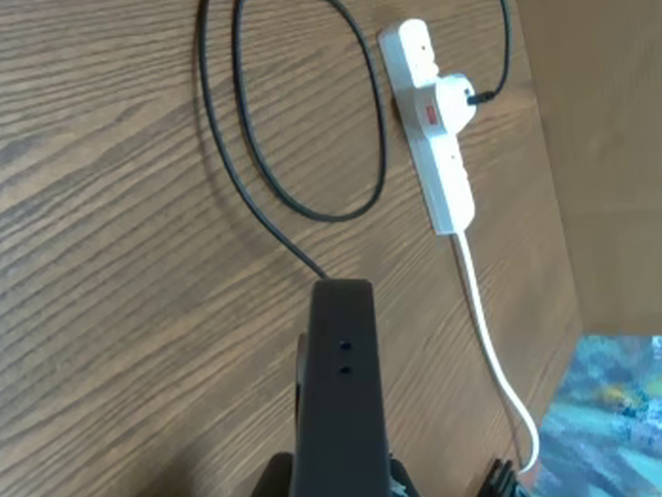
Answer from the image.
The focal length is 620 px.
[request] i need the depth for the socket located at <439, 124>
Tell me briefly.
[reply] It's roughly 563 mm from the lens.
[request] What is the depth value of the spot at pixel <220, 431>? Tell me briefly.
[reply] Depth: 384 mm.
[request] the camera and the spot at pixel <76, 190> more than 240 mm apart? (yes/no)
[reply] Yes
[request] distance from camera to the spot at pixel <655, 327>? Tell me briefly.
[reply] Estimated at 955 mm.
